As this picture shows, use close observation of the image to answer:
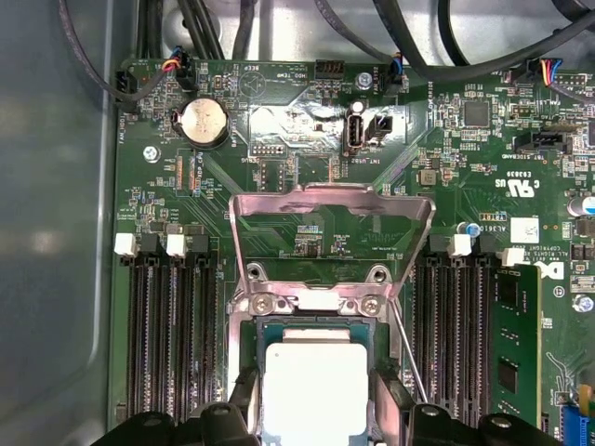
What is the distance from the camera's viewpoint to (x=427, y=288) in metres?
0.162

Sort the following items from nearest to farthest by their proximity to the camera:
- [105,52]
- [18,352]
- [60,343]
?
[18,352] → [60,343] → [105,52]

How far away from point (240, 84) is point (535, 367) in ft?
0.544

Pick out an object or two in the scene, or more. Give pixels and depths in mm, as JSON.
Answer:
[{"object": "socket", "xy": [306, 302], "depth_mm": 159}]

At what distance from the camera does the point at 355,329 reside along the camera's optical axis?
158 millimetres

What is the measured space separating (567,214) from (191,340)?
0.180m

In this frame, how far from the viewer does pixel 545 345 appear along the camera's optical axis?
6.53 inches

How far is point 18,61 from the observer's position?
111mm

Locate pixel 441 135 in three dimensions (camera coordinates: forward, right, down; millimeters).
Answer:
(168, 66, -43)

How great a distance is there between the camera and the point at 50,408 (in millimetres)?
127

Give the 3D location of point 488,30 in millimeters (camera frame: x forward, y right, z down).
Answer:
(184, 97, -100)

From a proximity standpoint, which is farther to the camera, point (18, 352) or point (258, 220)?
point (258, 220)

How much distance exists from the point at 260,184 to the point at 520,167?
0.391 feet

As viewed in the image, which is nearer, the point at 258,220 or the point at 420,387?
the point at 420,387

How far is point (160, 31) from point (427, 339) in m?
0.196

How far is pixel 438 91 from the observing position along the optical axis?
0.169 metres

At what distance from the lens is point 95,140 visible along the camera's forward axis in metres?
0.154

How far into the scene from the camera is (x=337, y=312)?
0.159 metres
